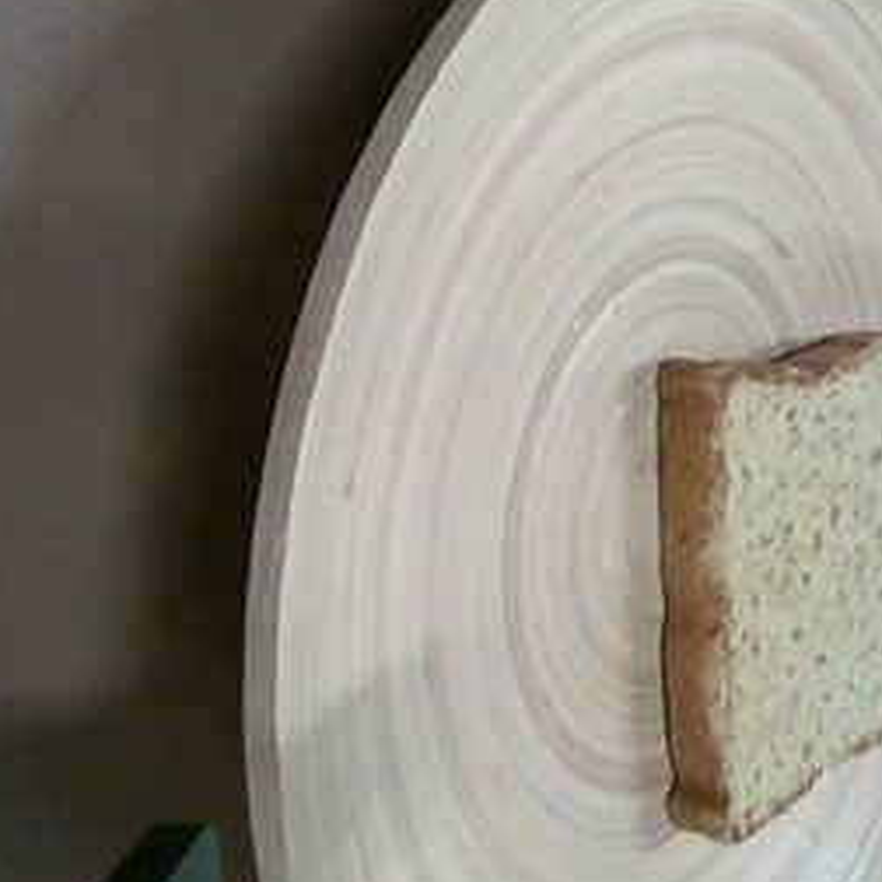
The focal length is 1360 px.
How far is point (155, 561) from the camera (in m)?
0.224
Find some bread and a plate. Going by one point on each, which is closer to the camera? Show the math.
Bread: at (859, 561), depth ~ 36.1 cm
Plate: at (565, 260), depth ~ 27.7 cm
Comparison: 27.7 < 36.1
Answer: plate
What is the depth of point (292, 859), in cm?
19.5
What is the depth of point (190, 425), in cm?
22.7
